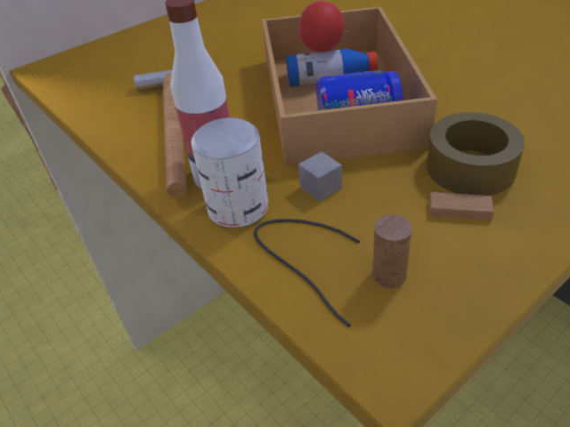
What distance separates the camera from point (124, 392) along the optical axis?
4.869 ft

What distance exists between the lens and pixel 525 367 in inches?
56.29

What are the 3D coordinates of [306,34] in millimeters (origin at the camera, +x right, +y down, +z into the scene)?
(33, -269, 810)

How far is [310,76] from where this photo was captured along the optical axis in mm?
839

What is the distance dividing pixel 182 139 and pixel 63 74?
34.6 cm

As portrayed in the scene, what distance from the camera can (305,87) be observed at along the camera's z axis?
863mm

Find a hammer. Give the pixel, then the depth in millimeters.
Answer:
(171, 131), 759 millimeters

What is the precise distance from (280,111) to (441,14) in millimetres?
532

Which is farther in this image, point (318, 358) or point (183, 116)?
point (183, 116)

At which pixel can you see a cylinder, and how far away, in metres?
(391, 250), 0.519 metres

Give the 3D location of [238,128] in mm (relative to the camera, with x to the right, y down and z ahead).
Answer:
(-51, -94, 599)

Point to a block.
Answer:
[460,206]

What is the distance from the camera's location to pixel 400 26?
3.309ft

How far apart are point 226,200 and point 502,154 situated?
0.33m

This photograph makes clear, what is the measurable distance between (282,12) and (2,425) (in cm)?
125.8

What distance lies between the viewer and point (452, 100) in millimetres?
808

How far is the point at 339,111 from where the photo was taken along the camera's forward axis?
675mm

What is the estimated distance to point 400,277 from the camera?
1.800ft

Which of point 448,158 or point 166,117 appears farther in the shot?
point 166,117

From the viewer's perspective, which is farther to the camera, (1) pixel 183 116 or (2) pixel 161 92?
(2) pixel 161 92
